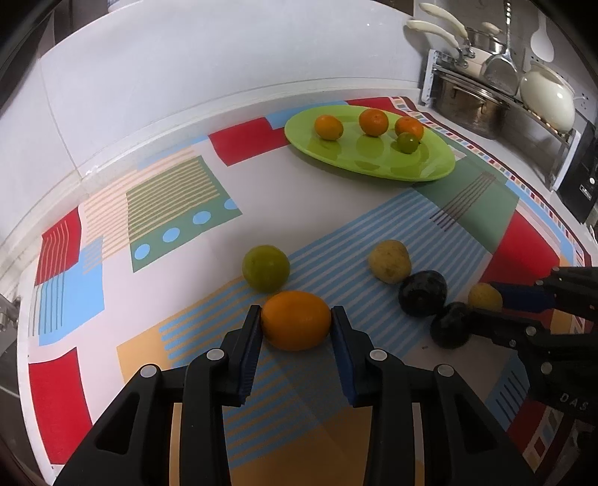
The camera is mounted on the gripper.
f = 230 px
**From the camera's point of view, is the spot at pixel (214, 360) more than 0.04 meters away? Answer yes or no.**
yes

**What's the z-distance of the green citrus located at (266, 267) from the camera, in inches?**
It's 5.0 inches away.

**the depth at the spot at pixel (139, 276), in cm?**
Its depth is about 14.8 centimeters.

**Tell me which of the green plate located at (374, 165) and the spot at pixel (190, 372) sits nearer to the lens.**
the spot at pixel (190, 372)

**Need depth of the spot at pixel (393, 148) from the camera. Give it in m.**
Depth: 0.242 meters.

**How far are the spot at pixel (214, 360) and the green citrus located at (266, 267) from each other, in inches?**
Somewhere around 2.5 inches.

